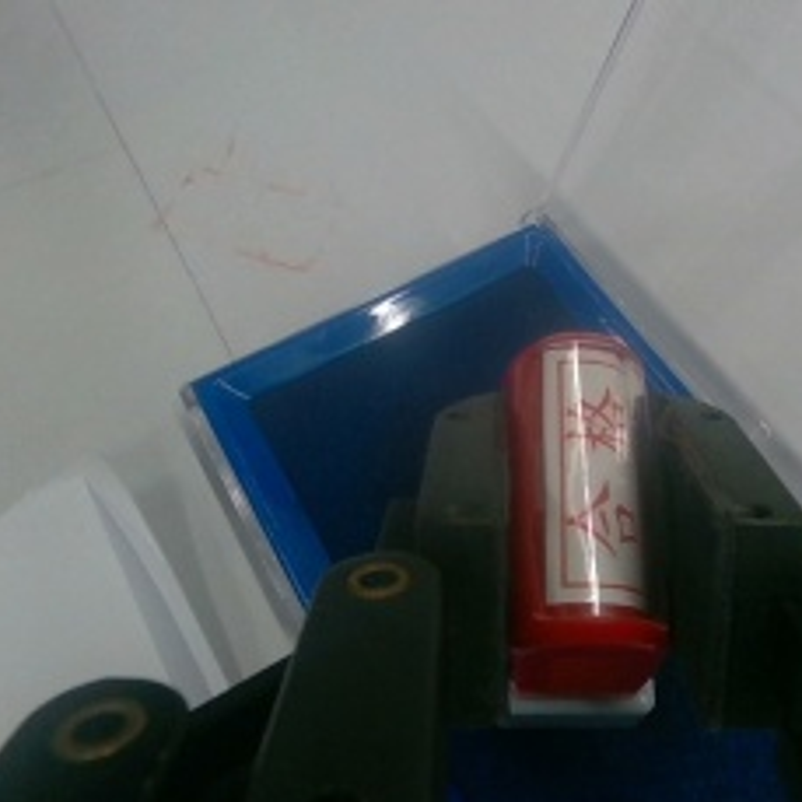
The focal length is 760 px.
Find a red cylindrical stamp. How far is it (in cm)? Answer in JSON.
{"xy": [586, 628], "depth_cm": 8.2}
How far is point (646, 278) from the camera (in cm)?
18.5
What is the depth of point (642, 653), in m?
0.09
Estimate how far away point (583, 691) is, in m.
0.09
